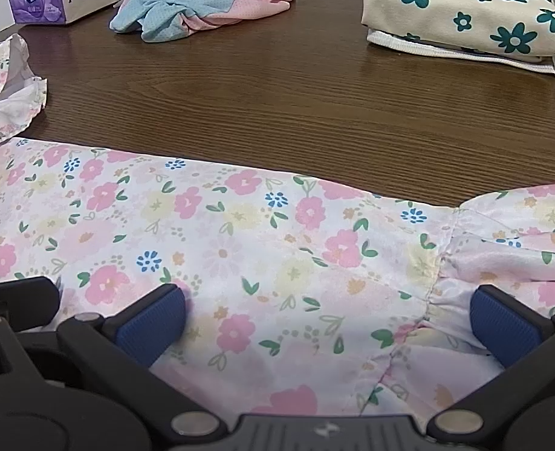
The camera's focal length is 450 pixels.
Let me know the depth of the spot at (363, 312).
~5.8 inches
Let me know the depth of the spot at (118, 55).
~14.5 inches
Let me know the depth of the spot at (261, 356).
~5.5 inches
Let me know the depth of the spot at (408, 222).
~7.0 inches
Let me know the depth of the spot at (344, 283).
~6.2 inches
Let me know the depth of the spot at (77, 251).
~7.0 inches
